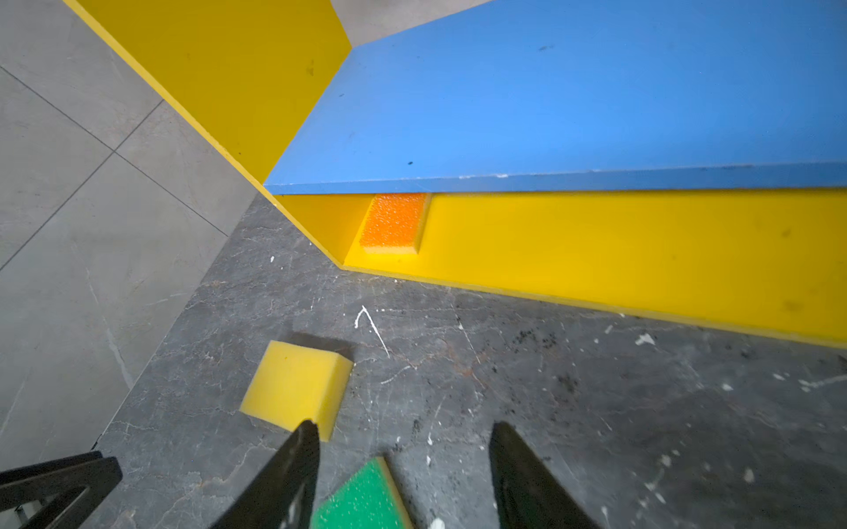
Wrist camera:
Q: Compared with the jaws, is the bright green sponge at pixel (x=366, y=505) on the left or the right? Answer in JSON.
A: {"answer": "left"}
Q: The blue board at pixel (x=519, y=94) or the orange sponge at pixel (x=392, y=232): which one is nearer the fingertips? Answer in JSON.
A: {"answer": "blue board"}
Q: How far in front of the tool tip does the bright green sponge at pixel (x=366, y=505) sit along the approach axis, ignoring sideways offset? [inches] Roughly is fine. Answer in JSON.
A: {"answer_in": 2}
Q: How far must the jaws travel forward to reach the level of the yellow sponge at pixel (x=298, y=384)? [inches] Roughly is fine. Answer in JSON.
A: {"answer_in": 6}
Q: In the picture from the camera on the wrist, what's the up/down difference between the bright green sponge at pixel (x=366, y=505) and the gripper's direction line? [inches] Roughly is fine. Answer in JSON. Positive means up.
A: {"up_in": -6}
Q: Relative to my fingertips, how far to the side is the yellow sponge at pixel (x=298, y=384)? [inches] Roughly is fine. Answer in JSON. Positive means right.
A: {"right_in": -4}
